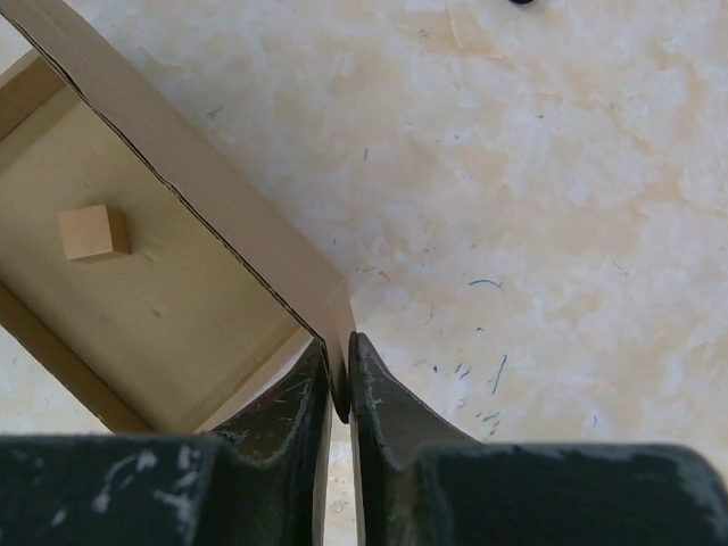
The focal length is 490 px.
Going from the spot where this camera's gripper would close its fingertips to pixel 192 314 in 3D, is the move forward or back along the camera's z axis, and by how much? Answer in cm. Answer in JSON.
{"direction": "forward", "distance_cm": 12.8}

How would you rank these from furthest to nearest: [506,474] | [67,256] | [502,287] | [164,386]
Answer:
[502,287] → [164,386] → [67,256] → [506,474]

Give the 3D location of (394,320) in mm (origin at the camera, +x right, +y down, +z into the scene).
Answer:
(17, 28, 288)

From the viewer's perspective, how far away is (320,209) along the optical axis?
0.941ft

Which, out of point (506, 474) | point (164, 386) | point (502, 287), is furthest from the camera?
point (502, 287)

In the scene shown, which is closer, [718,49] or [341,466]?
[341,466]

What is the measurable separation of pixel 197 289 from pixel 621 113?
0.914 ft

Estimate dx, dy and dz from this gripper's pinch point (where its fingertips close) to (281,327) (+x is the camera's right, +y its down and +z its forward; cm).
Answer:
(-4.0, 1.0, 13.2)

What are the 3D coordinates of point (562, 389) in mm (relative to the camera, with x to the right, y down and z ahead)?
(119, 70, 297)

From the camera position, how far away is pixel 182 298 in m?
0.276

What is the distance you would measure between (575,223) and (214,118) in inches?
8.82

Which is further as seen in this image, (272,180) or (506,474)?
(272,180)

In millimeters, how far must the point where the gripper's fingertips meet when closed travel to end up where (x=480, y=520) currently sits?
119

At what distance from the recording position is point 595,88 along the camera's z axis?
0.306m

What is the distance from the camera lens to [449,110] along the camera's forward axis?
297mm

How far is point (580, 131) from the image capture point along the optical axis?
0.998ft

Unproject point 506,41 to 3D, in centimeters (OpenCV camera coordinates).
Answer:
(8.7, -14.2, 30.2)

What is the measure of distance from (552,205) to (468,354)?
0.104 meters

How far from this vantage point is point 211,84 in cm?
28.4

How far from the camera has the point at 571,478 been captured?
3.2 cm

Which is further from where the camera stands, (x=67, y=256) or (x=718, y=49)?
(x=718, y=49)

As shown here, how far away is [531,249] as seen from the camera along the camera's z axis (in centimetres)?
29.8

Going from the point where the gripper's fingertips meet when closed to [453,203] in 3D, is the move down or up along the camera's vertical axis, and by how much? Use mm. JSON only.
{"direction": "up", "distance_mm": 63}

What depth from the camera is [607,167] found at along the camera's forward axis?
0.305 meters

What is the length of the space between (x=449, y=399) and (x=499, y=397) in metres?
0.030

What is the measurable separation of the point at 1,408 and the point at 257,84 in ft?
0.764

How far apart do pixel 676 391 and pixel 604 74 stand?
0.201 metres
